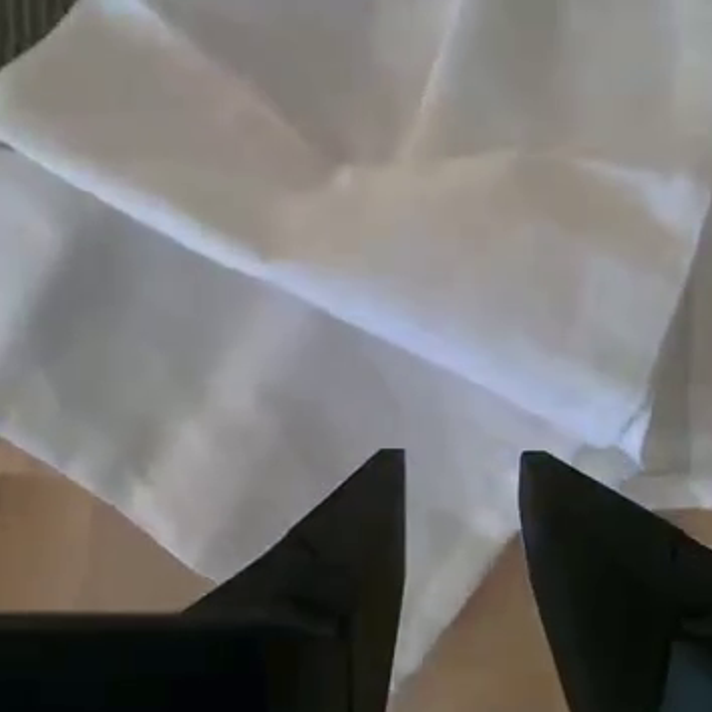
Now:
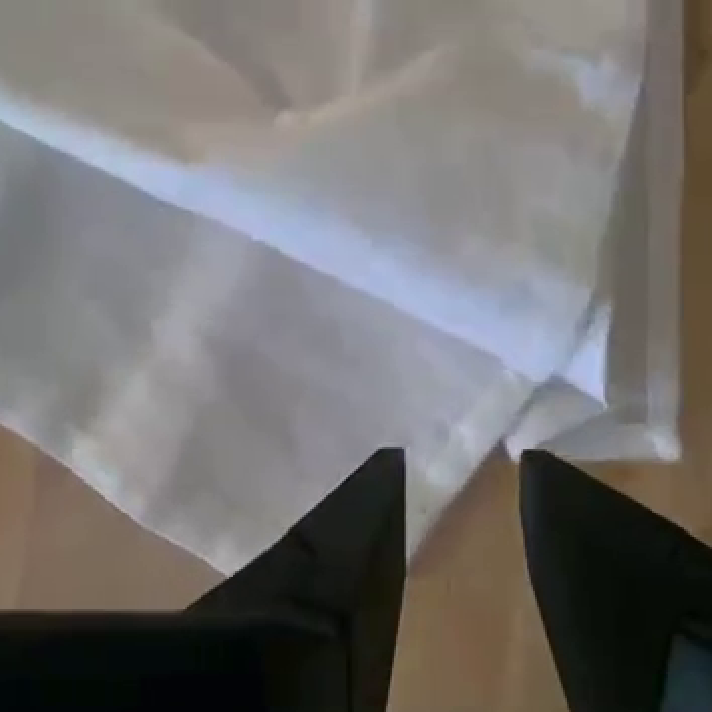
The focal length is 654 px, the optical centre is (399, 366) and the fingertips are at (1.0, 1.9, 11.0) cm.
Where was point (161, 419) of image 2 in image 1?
[219, 470]
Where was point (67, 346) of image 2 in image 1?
[128, 398]
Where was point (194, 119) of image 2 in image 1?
[261, 193]
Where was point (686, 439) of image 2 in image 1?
out of view
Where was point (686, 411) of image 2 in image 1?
out of view
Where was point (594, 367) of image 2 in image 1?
[640, 429]
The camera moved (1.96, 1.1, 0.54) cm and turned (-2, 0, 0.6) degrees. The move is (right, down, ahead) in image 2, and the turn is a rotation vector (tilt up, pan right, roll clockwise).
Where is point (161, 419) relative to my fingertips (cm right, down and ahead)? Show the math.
Match in image 1: (219, 470)
Lens distortion: small
Corrected for the turn = (219, 470) rotated by (2, 0, -0.6) degrees = (221, 449)
Disparity in x = 221 − 161 = 60 px
Pixels from centre = 221 − 399 = -178 px
Depth = (focal length × move right − pixels from centre × move ahead) ÷ disparity = (654 × 1.96 − (-178) × 0.54) ÷ 60 = (1281.84 − (-96.12)) ÷ 60 = 1377.96 ÷ 60 = 23.0 cm
Right of the camera = (x − centre x) × depth ÷ focal length = (161 − 399) × 23.0 ÷ 654 = -8.4 cm
Down from the camera = (y − centre y) × depth ÷ focal length = (419 − 366) × 23.0 ÷ 654 = 1.9 cm
Offset = (right, down, depth) − fingertips = (-8.4, 1.9, 23.0) − (1.0, 1.9, 11.0) = (-9.4, 0.0, 12.0) cm
Would the fingertips close on that exact spot? no
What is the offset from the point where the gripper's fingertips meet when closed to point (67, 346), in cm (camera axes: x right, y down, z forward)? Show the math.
Match in image 1: (128, 398)
Lens distortion: small
Corrected for the turn = (128, 398) rotated by (2, 0, -0.6) degrees = (129, 378)
Disparity in x = 129 − 67 = 62 px
Pixels from centre = 129 − 399 = -270 px
Depth = (focal length × move right − pixels from centre × move ahead) ÷ disparity = (654 × 1.96 − (-270) × 0.54) ÷ 62 = (1281.84 − (-145.8)) ÷ 62 = 1427.64 ÷ 62 = 23.0 cm
Right of the camera = (x − centre x) × depth ÷ focal length = (67 − 399) × 23.0 ÷ 654 = -11.7 cm
Down from the camera = (y − centre y) × depth ÷ focal length = (346 − 366) × 23.0 ÷ 654 = -0.7 cm
Offset = (right, down, depth) − fingertips = (-11.7, -0.7, 23.0) − (1.0, 1.9, 11.0) = (-12.7, -2.6, 12.0) cm
Would the fingertips close on that exact spot? no
